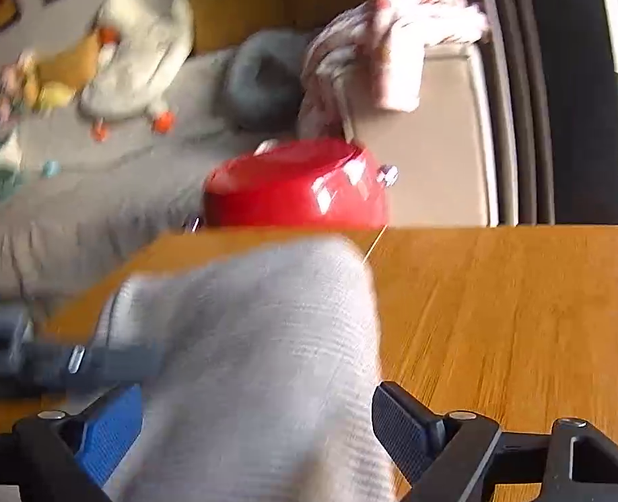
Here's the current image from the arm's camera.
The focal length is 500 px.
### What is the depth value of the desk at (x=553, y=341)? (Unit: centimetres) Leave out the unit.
27.4

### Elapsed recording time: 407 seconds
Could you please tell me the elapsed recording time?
The elapsed recording time is 407 seconds.

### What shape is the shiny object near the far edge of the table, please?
Rounded, with a flattish top

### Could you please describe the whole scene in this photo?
A gripper with dark fingers and blue pads is at the bottom of the view, with a light grey, ribbed-looking cloth between its fingers above a wooden table. A shiny red object sits near the table's far edge. Behind it are a grey sofa-like surface with soft toys and a pink and white cloth draped over something beige.

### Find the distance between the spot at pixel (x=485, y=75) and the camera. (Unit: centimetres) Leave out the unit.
92.4

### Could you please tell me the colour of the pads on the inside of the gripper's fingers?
Blue

